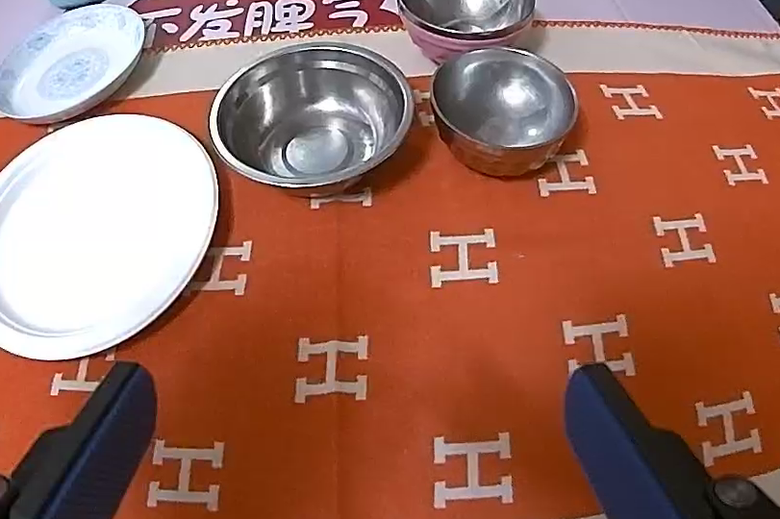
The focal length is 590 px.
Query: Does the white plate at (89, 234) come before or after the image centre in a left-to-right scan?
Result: before
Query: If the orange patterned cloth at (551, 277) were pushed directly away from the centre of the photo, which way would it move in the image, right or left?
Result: right
